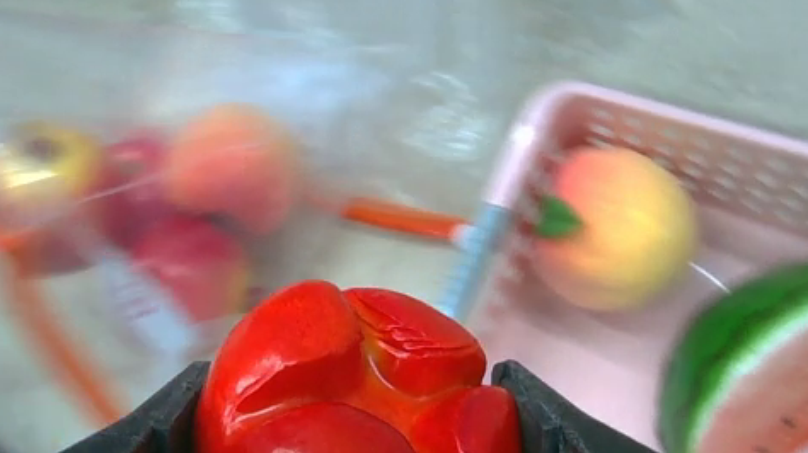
Question: The peach at 236,166 or the watermelon slice at 788,360: which one is nearer the camera?
A. the peach B. the watermelon slice
Answer: B

Question: the peach at 236,166, width
A. 11.3 centimetres B. 7.4 centimetres
Answer: B

Question: Distance from the peach at 236,166 to the pink basket at 781,200?
A. 26.3 centimetres B. 16.3 centimetres
Answer: A

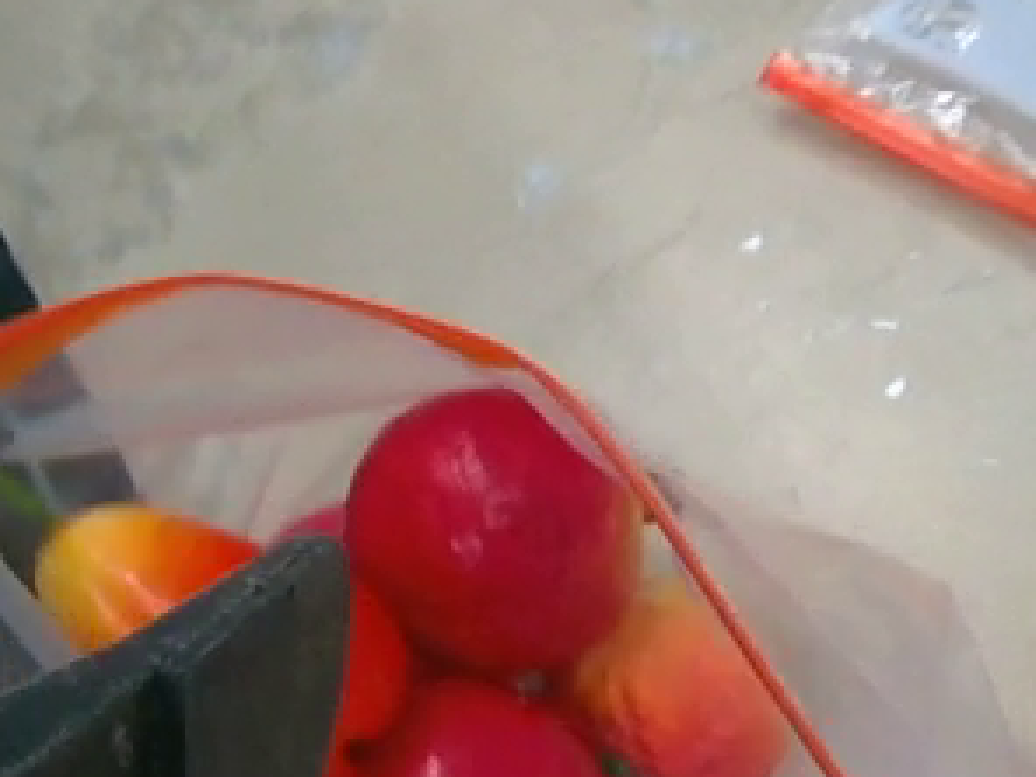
Question: the red-and-yellow fruit at 495,537, width
A. 1.9 centimetres B. 4.6 centimetres C. 7.1 centimetres D. 3.0 centimetres
Answer: C

Question: Distance from the red-and-yellow fruit at 495,537 to the peach at 680,719?
A. 14.6 centimetres B. 7.5 centimetres
Answer: B

